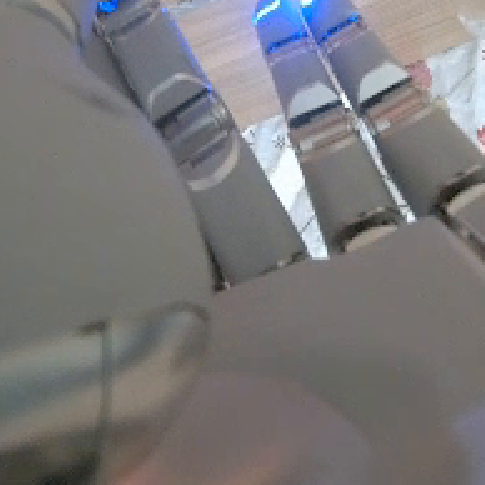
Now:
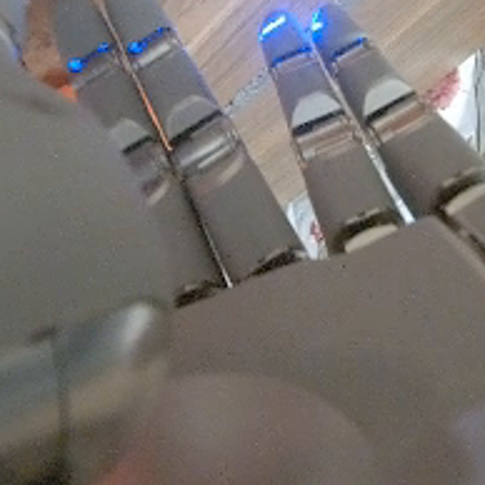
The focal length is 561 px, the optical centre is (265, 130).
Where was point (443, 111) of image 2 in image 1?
hidden
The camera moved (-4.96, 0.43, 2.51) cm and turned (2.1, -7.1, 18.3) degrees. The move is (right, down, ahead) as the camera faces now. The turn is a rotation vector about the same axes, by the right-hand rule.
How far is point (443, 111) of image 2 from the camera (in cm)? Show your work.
In image 1: hidden, so can't triangulate
Depth ~ 55.1 cm
